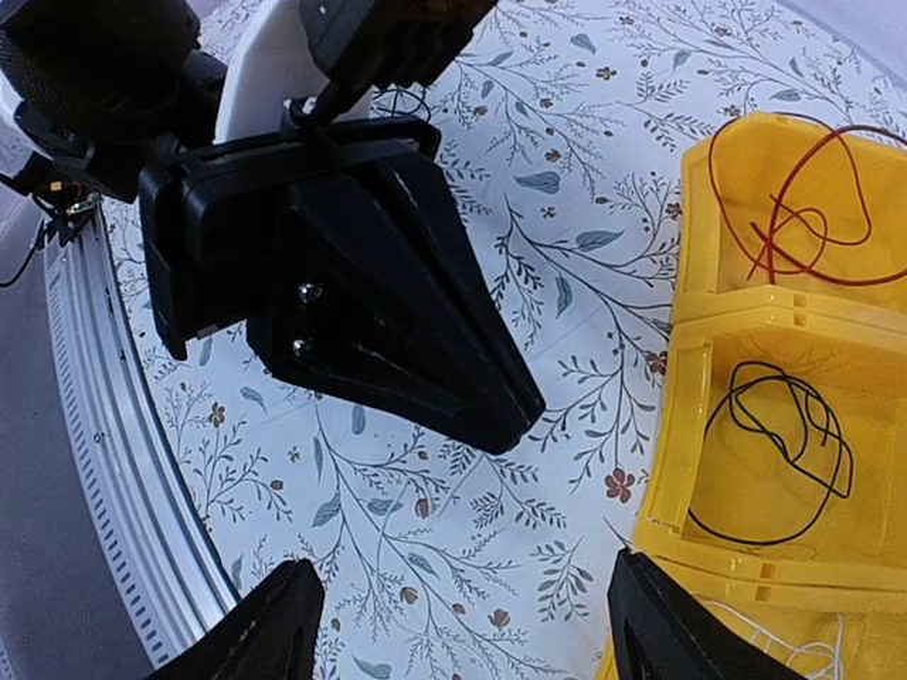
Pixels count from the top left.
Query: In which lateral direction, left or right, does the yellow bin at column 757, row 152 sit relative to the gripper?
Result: right
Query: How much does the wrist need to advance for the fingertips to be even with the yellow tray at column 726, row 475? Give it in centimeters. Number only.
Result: 11.8
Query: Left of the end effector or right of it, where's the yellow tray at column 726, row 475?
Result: right
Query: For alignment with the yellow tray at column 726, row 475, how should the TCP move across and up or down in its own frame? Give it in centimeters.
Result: right by 15.2, then down by 8.4
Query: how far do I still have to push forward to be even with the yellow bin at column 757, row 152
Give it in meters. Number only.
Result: 0.195
